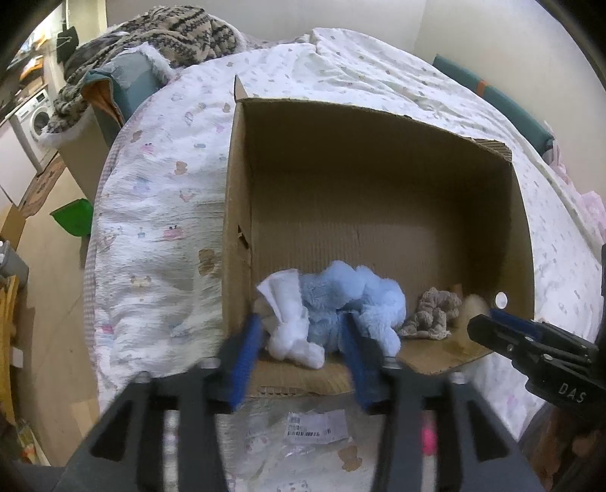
Q: Depth check: which is nearer the camera, the spot at (x=380, y=282) or the spot at (x=370, y=192)? Reply in plain English.
A: Of the two, the spot at (x=380, y=282) and the spot at (x=370, y=192), the one nearest the camera is the spot at (x=380, y=282).
Q: closer one? the spot at (x=337, y=292) / the spot at (x=108, y=202)
Reply in plain English.
A: Measured from the camera, the closer of the spot at (x=337, y=292) and the spot at (x=108, y=202) is the spot at (x=337, y=292).
Q: Give the depth of the spot at (x=372, y=202) relative to the camera. Reply in plain English.
A: The spot at (x=372, y=202) has a depth from the camera of 241 millimetres.
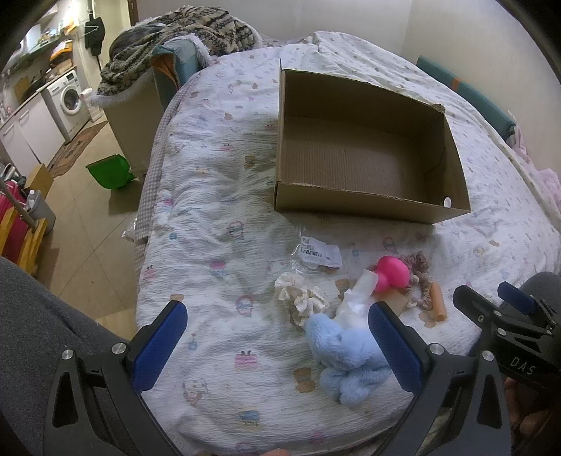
Q: Depth check: which is nearer the camera, the spot at (x=288, y=242) or the spot at (x=285, y=54)? Reply in plain English.
A: Of the two, the spot at (x=288, y=242) and the spot at (x=285, y=54), the one nearest the camera is the spot at (x=288, y=242).
Q: closer one? the spot at (x=293, y=127) / the spot at (x=269, y=406)
Reply in plain English.
A: Measured from the camera, the closer of the spot at (x=293, y=127) and the spot at (x=269, y=406) is the spot at (x=269, y=406).
Q: Give the depth of the spot at (x=110, y=279) relative to the camera. Reply in plain English.
A: The spot at (x=110, y=279) has a depth from the camera of 727 millimetres.
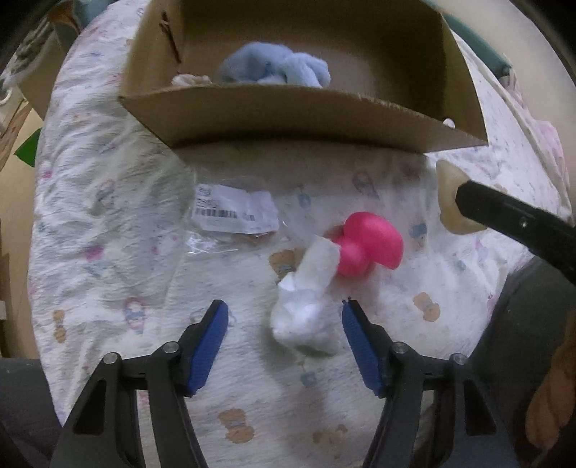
Q: Depth check: which is nearer the camera, the spot at (x=370, y=409) or the spot at (x=443, y=319)? Reply in plain English.
A: Of the two, the spot at (x=370, y=409) and the spot at (x=443, y=319), the one nearest the camera is the spot at (x=370, y=409).
Q: closer one? the spot at (x=201, y=349) / the spot at (x=181, y=322)
Reply in plain English.
A: Measured from the camera, the closer of the spot at (x=201, y=349) and the spot at (x=181, y=322) is the spot at (x=201, y=349).
Q: Give the depth of the spot at (x=245, y=356) relative to the camera. Reply in plain English.
A: The spot at (x=245, y=356) has a depth from the camera of 128 millimetres.
